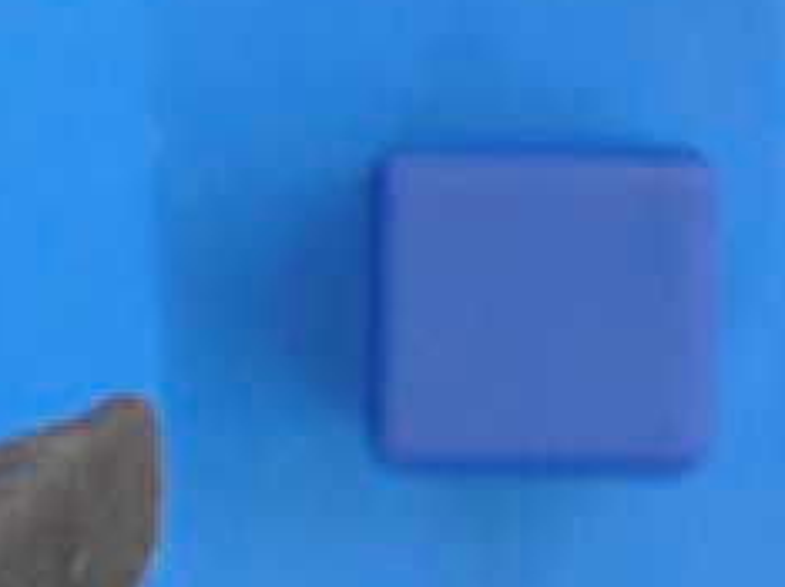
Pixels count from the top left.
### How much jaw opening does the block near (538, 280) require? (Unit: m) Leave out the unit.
0.039

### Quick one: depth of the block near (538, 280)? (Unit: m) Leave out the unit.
0.245

